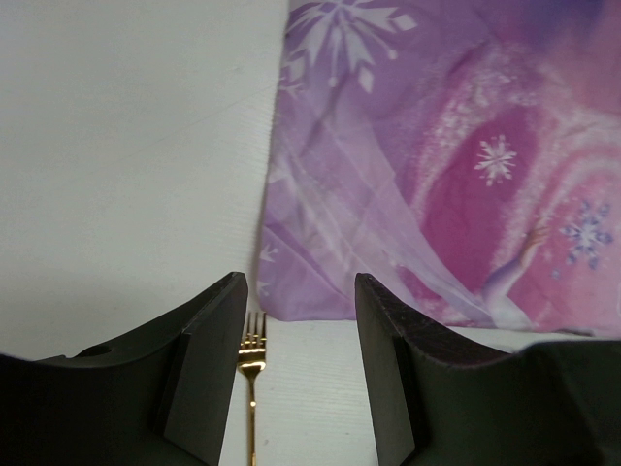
what is distance between the surface at <417, 67> and the surface at <565, 128>
(1) 34 cm
(2) 8 cm
(3) 16 cm
3

Determine whether the surface at <565, 128> is located at a distance greater than 20 cm from the camera.
(1) Yes
(2) No
1

How far is the surface at <322, 412> from me, looking through this camera?
(1) 19 cm
(2) 31 cm
2

What's the depth to the surface at <49, 44>?
(1) 24 cm
(2) 38 cm
1

Measure the surface at <325, 378> to the surface at <49, 44>, straight line.
(1) 31 cm
(2) 66 cm
1

Guess how far the surface at <452, 76> is from the lens.
(1) 31 cm
(2) 57 cm
(3) 17 cm
1

Q: distance between the surface at <187, 443> and the surface at <322, 412>?
(1) 25 cm
(2) 12 cm
1

Which is farther out, the surface at <187, 443> or the surface at <325, 378>?
(1) the surface at <187, 443>
(2) the surface at <325, 378>
2

